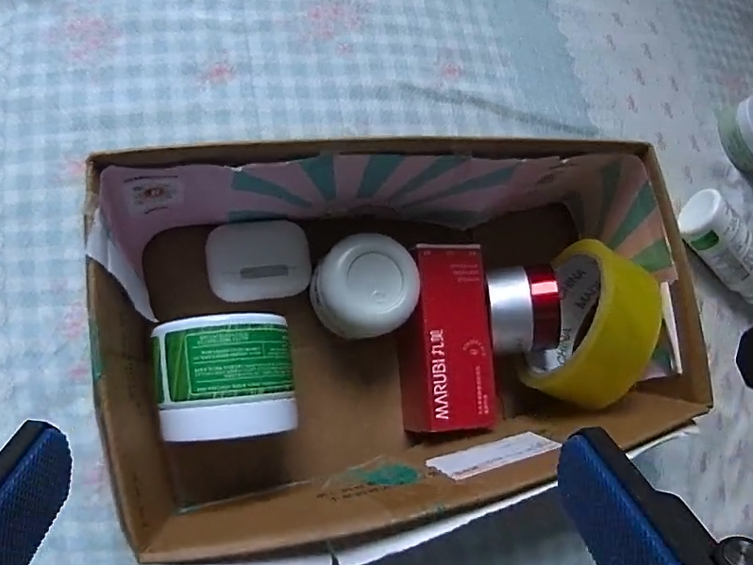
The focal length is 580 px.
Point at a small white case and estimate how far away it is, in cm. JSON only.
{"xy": [258, 260], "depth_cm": 31.7}
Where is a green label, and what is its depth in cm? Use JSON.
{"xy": [225, 378], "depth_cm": 25.1}
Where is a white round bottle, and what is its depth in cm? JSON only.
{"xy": [364, 284], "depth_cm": 30.0}
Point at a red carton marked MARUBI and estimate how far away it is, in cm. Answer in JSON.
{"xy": [454, 339], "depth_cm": 30.9}
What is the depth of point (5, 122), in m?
0.321
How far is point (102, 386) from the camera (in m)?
0.212
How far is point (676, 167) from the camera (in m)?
0.425
